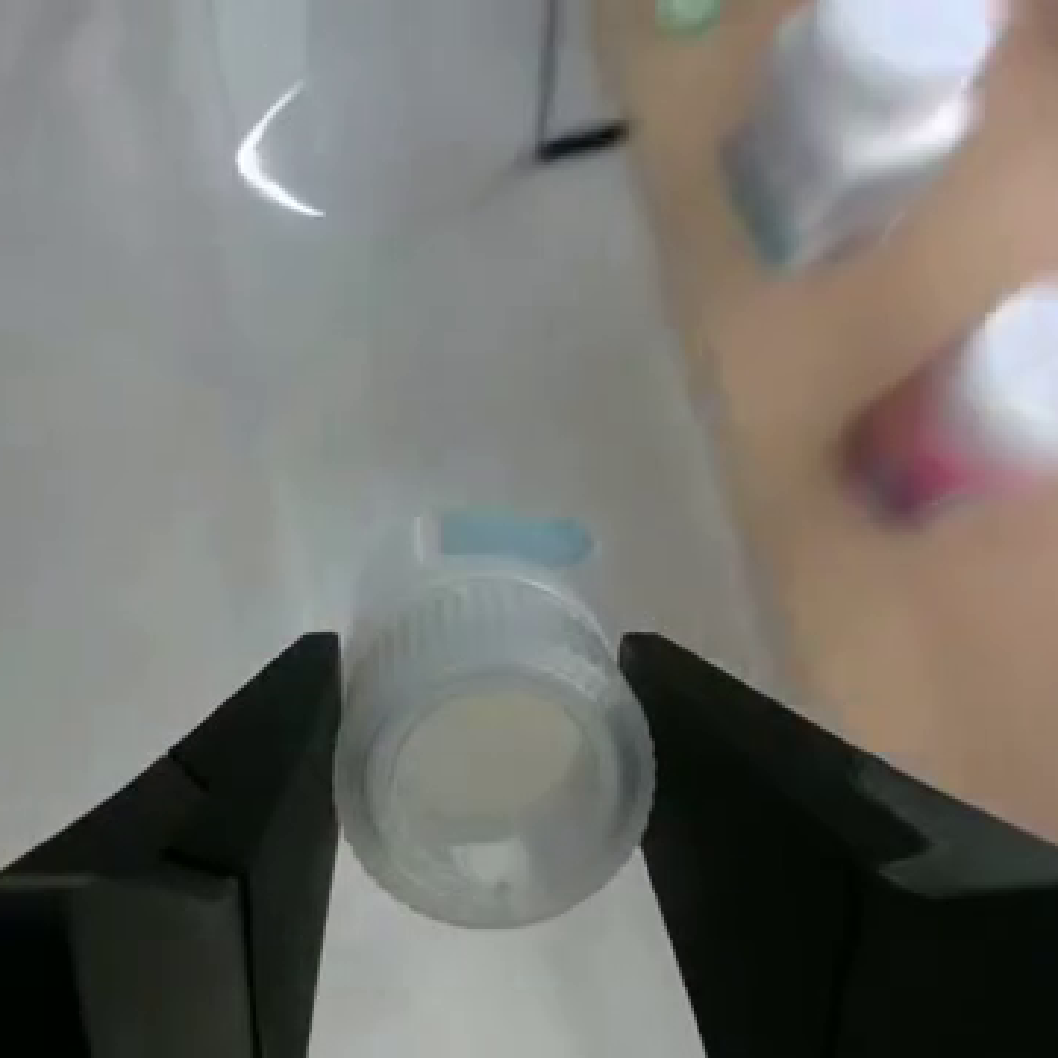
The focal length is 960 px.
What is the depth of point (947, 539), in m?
0.261
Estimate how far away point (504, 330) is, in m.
0.444
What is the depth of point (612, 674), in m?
0.092
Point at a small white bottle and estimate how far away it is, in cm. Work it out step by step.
Position in the image: (862, 121)
Opposite edges: (767, 79), (946, 162)
Size in pixels = √((946 − 767)² + (162 − 79)²) = 197 px
Actual size ≈ 4.7 cm
Distance = focal length × actual size / size in pixels = 960 × 4.7 / 197 = 22.9 cm
